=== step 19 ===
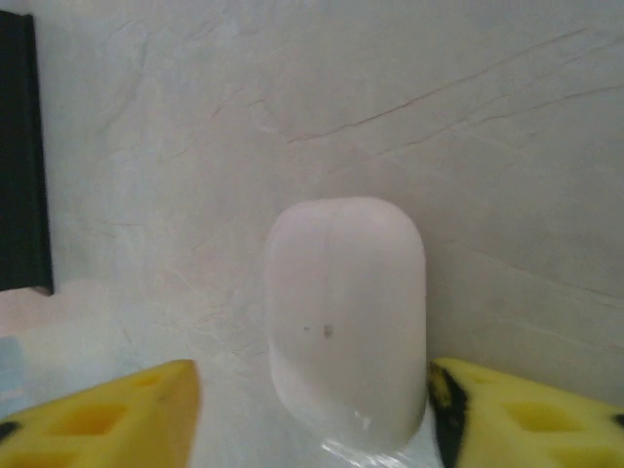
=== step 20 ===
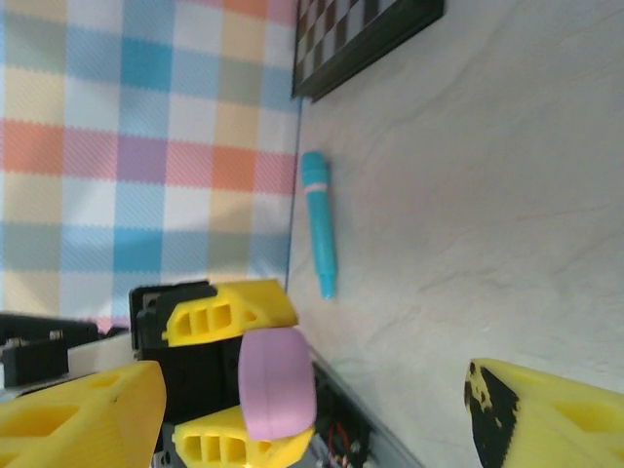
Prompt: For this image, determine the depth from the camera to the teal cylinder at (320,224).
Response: 23.1 in

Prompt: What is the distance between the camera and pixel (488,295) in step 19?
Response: 3.4 in

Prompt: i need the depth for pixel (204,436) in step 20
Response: 6.5 in

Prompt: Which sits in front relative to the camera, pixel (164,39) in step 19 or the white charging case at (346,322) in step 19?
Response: The white charging case at (346,322) in step 19

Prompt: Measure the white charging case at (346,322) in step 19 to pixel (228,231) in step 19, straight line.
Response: 2.6 in

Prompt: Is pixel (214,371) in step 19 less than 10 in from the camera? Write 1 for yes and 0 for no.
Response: 1

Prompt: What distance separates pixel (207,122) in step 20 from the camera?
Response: 29.9 in

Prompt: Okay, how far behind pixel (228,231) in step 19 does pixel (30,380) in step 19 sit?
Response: 6.6 in

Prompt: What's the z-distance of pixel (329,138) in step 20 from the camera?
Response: 25.0 in

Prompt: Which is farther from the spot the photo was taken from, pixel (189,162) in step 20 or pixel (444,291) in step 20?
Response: Pixel (189,162) in step 20

